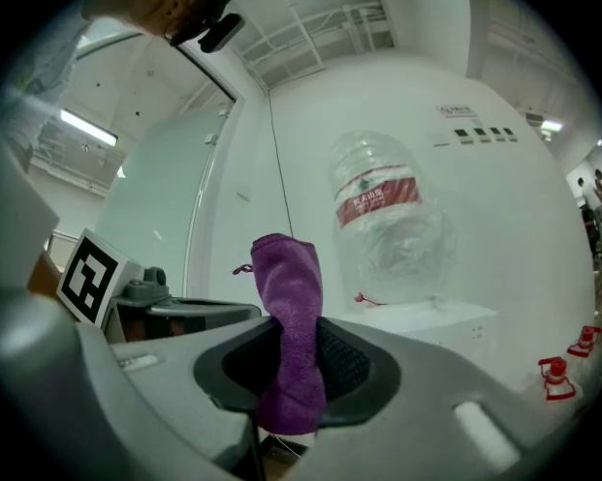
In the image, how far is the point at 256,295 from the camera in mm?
669

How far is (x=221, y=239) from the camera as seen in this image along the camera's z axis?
0.59 meters

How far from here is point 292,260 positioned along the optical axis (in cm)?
10.7

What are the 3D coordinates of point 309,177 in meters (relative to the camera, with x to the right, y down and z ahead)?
(0.042, -0.303, 0.669)

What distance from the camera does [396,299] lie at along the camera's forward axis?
248 millimetres

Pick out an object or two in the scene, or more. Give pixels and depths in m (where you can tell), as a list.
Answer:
- water dispenser (426, 319)
- upright cloth (288, 286): 0.100 m

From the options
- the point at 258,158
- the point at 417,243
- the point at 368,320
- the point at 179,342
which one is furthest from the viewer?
the point at 258,158

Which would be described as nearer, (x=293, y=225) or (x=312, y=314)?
(x=312, y=314)

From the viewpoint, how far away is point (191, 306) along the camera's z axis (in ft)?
0.35

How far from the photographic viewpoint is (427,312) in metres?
0.21

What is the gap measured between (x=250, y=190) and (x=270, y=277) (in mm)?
829

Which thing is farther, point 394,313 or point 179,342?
point 394,313

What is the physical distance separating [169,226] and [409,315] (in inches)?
32.86

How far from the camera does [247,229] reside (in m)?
0.73

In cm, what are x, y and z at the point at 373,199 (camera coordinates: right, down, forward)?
(15.0, -8.4, 27.8)

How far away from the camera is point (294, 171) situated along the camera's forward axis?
0.72 m

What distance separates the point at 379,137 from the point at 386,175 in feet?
0.45

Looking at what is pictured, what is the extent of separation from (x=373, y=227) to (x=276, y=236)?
22.4 centimetres
